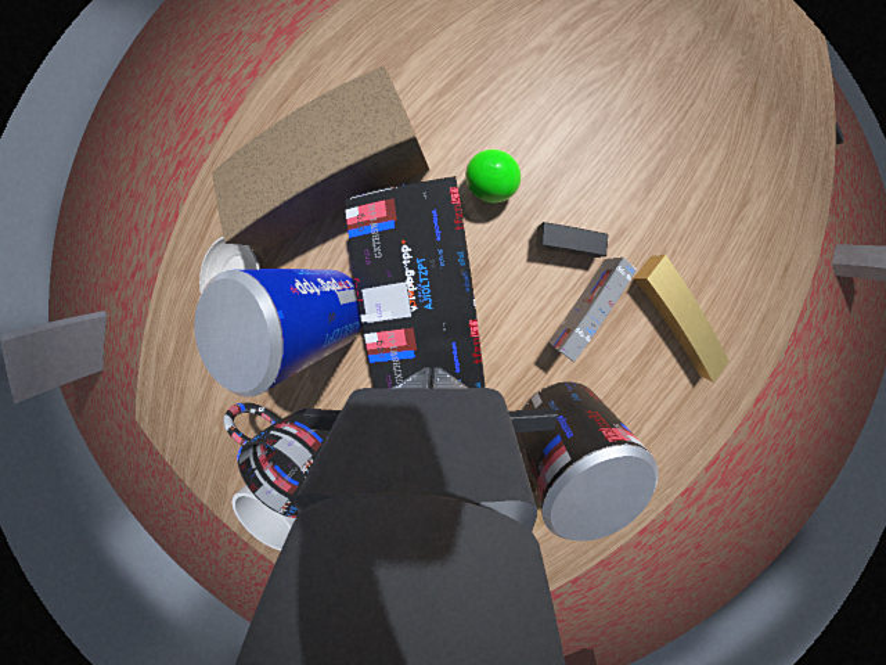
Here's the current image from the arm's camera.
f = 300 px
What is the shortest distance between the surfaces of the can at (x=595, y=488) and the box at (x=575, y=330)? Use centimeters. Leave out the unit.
2.5
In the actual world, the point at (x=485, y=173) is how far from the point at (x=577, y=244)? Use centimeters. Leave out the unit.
8.1
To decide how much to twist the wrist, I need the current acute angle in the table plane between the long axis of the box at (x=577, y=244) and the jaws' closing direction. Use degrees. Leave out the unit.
6
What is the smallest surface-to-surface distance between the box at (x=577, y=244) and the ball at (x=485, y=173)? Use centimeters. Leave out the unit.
2.8
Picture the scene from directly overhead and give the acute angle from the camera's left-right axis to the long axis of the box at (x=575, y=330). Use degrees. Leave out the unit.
56
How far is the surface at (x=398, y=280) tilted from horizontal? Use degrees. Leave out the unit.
0
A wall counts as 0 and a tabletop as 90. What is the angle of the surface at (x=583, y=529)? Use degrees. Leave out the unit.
90
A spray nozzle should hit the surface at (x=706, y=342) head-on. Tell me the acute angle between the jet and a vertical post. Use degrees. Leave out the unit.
0
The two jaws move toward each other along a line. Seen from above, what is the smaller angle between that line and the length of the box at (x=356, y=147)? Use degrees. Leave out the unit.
19
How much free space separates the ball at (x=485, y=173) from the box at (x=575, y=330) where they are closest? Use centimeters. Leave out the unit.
8.7
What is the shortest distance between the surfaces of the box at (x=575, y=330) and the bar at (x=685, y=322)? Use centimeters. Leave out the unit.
1.8
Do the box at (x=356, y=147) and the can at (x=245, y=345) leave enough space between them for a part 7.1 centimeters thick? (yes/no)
No.
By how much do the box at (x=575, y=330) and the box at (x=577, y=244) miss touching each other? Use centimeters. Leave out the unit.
0.7
